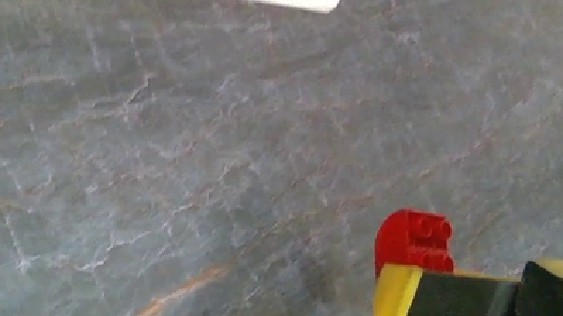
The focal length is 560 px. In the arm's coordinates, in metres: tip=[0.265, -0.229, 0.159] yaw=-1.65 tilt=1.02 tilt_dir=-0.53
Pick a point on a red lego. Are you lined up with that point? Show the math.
Red lego: pixel (414, 239)
Where the gripper would land, going straight down: (19, 315)
Error right in the picture: about 0.155 m
Error up in the picture: about 0.031 m
Picture right, in the arm's axes = (cos(yaw), sin(yaw)) = (cos(-1.65), sin(-1.65)) = (-0.079, -0.997)
Picture up, in the arm's axes = (-sin(yaw), cos(yaw)) = (0.997, -0.079)
Move = error right * picture right + error up * picture up = 0.155 * (-0.079, -0.997) + 0.031 * (0.997, -0.079) = (0.019, -0.157) m
New position = tip + move = (0.265, -0.229) + (0.019, -0.157) = (0.284, -0.386) m
Distance to move = sqrt(0.019^2 + (-0.157)^2) = 0.158 m
Lined up (within 0.02 m)? 0.158 >= 0.02, so no
